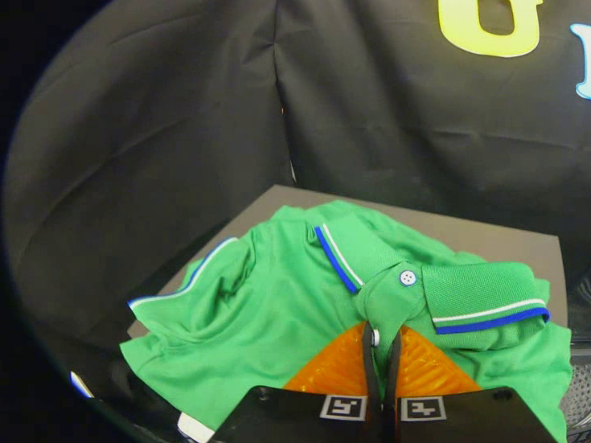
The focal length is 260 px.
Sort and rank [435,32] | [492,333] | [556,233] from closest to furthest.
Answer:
[492,333] → [435,32] → [556,233]

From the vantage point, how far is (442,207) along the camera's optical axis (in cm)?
77.1

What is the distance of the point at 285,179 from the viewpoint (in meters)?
0.916

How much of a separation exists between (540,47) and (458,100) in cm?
33.3

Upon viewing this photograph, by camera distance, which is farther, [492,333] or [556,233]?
[556,233]

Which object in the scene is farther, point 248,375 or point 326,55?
point 326,55

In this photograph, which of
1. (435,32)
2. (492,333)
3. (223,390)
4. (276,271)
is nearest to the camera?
(492,333)

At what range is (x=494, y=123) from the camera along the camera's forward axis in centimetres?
52.0

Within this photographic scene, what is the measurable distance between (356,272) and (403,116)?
67.6cm

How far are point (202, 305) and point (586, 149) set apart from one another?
0.908m

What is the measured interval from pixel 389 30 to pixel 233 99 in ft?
1.588

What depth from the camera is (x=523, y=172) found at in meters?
0.529

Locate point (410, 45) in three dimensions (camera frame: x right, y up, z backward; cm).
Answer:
(25.4, 56.4, -51.9)

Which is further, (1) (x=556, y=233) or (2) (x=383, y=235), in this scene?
(1) (x=556, y=233)

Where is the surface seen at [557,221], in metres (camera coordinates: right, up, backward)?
(0.793, 0.002, -0.513)

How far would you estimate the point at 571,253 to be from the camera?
51.8 cm

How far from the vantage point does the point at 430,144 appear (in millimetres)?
674

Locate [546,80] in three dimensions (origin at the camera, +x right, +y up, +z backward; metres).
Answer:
(0.597, 0.453, -0.349)

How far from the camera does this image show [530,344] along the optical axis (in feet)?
0.303

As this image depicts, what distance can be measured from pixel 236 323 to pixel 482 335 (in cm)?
16.9

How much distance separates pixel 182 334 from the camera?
18.1 cm

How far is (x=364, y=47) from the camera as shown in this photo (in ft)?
1.892

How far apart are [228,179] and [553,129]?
0.964 metres
